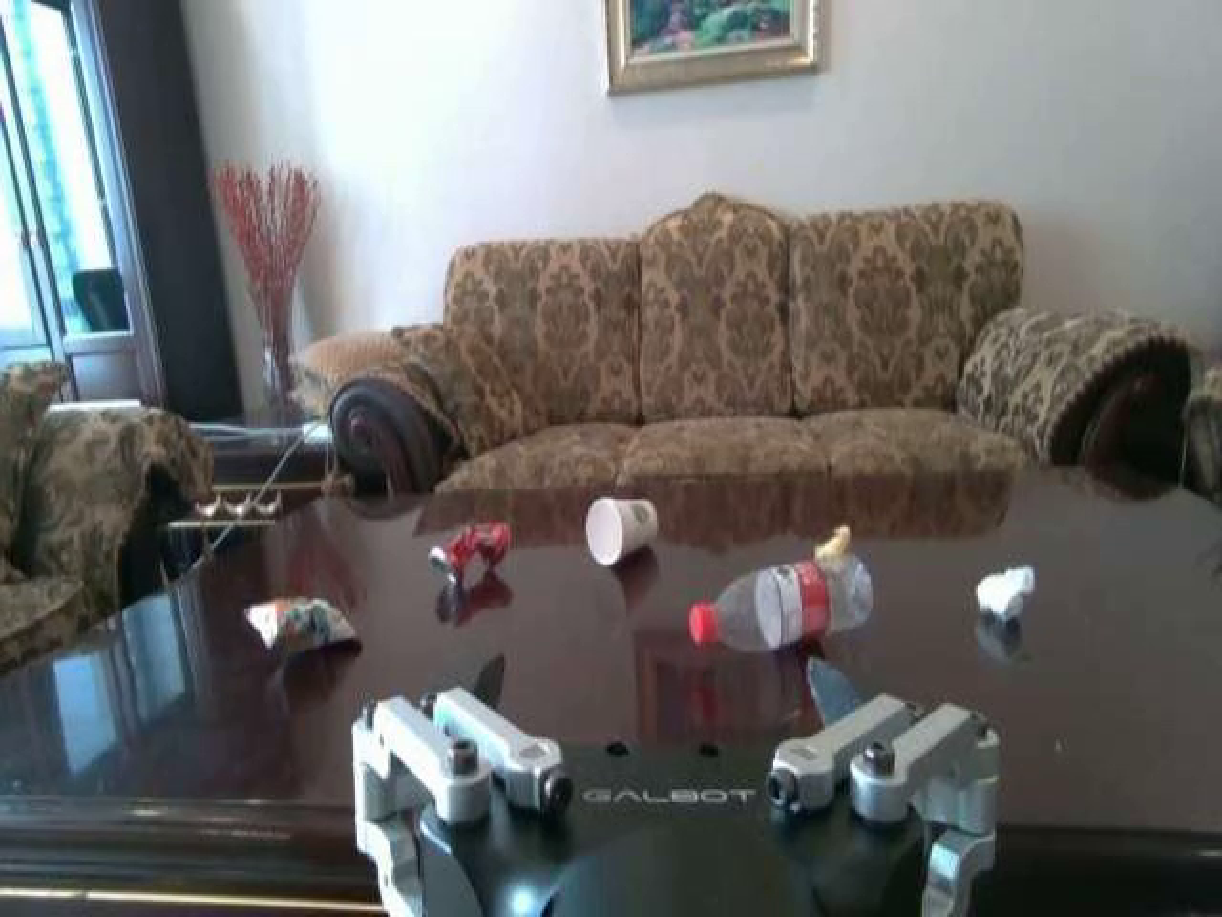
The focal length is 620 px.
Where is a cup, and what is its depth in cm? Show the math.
Pixel: (621, 526)
Opposite edges: (587, 532), (655, 532)
Size in the image = 655 - 587 = 68 px
Actual size ≈ 10.7 cm
Depth = focal length * actual size / size in the image = 620 * 10.7 / 68 = 97.6 cm
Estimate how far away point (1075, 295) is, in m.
2.30
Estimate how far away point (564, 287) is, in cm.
228.8
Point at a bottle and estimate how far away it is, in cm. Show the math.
Pixel: (774, 606)
Opposite edges: (717, 641), (865, 569)
Size in the image = sqrt((865 - 717)^2 + (641 - 569)^2) = 165 px
Actual size ≈ 17.7 cm
Depth = focal length * actual size / size in the image = 620 * 17.7 / 165 = 66.5 cm
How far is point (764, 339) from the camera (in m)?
2.19
